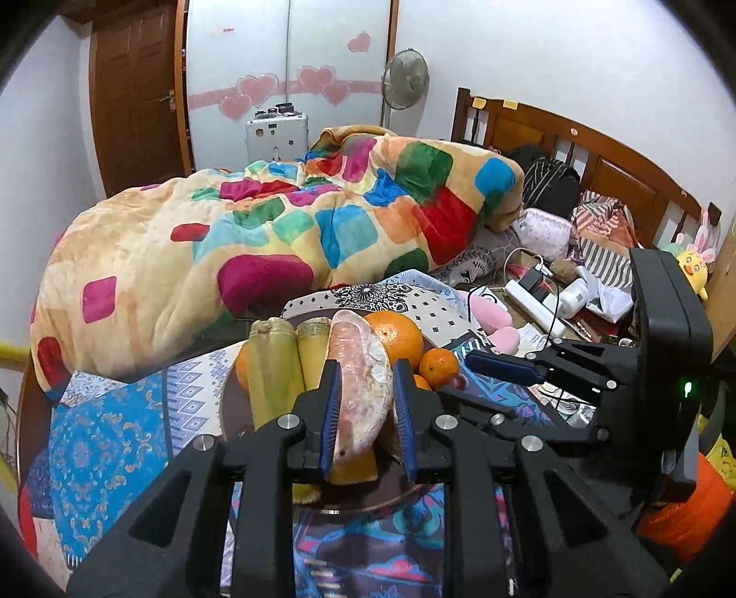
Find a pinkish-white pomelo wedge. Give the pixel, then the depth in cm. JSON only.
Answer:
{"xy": [358, 395], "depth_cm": 15.0}

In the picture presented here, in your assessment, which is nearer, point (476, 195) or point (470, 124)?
point (476, 195)

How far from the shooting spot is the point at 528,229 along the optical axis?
79.9 centimetres

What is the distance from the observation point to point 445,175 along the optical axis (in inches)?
22.90

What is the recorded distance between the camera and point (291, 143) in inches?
55.65

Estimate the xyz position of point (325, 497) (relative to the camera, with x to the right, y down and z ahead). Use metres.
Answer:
(-0.029, 0.134, 0.152)

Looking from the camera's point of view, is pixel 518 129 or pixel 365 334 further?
pixel 518 129

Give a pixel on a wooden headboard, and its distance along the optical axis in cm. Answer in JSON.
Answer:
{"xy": [575, 142], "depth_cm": 83.9}

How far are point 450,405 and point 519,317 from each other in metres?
0.537

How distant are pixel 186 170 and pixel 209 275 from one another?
1.680 m

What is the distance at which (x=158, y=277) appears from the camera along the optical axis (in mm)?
384

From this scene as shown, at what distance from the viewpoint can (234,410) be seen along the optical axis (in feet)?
0.649

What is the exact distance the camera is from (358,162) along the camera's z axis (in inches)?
30.72

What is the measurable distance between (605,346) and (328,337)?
200 millimetres

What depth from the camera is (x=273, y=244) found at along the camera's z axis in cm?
47.6

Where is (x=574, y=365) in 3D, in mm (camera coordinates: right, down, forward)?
(133, 44, 143)

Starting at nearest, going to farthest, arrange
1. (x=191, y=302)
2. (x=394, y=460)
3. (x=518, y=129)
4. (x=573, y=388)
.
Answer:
(x=573, y=388)
(x=394, y=460)
(x=191, y=302)
(x=518, y=129)

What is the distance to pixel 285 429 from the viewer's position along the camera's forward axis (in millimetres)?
73

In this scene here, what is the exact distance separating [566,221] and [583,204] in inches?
9.69
